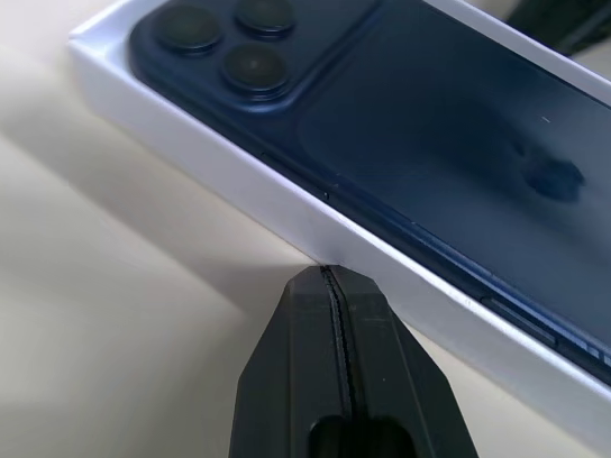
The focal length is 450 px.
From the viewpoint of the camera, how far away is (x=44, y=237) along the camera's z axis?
9.1cm

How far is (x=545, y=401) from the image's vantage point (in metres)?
0.093

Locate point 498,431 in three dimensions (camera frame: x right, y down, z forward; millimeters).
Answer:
(40, 42, 91)

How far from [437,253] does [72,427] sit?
0.249 ft

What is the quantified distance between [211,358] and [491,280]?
5.8cm

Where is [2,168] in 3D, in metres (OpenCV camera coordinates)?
(-0.068, -0.014, 0.095)

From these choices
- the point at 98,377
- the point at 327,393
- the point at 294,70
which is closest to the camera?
the point at 327,393

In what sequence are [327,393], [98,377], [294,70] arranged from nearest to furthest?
[327,393]
[98,377]
[294,70]

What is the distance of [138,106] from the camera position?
9.7 centimetres

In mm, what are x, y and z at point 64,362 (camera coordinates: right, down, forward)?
(-46, 25, 81)

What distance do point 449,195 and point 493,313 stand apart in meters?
0.027

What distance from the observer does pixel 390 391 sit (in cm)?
6.0

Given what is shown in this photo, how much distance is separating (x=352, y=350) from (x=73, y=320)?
0.057m

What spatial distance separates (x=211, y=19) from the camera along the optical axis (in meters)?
0.105

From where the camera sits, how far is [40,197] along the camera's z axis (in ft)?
0.311

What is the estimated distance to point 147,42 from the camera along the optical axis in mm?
100

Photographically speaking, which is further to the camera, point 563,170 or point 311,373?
point 563,170

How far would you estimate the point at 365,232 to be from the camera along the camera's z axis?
0.291 ft

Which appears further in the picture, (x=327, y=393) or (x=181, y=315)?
(x=181, y=315)

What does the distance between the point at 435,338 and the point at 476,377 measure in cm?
1.2

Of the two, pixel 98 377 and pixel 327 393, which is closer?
pixel 327 393

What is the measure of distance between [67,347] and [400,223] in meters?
0.070

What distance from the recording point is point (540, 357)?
0.284ft
